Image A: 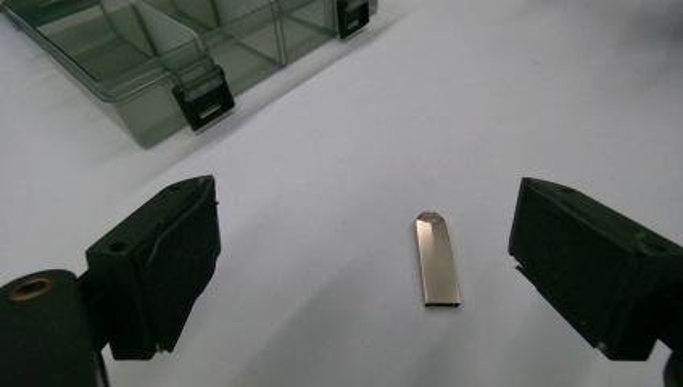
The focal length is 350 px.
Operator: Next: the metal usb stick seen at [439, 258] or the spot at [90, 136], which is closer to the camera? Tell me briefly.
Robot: That's the metal usb stick seen at [439, 258].
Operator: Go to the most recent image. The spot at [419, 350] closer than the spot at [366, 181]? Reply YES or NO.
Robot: YES.
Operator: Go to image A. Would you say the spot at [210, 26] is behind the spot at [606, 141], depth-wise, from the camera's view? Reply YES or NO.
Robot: YES.
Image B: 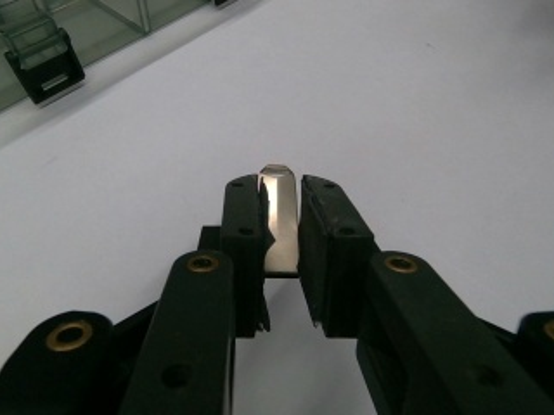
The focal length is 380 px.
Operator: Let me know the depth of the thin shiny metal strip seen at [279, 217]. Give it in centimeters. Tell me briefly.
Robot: About 10.2 cm from the camera.
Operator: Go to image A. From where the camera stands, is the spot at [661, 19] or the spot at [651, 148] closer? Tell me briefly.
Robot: The spot at [651, 148], by the look of it.
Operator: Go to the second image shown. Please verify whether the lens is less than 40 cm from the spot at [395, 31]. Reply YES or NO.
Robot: YES.
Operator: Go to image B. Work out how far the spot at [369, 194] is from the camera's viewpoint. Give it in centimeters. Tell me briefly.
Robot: Estimated at 15.4 cm.
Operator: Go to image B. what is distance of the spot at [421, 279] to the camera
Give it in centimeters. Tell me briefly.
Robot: Estimated at 7.0 cm.
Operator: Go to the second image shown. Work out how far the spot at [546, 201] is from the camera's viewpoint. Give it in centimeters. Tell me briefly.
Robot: 15.9 cm from the camera.
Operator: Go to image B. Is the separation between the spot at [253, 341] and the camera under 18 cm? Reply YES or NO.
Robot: YES.
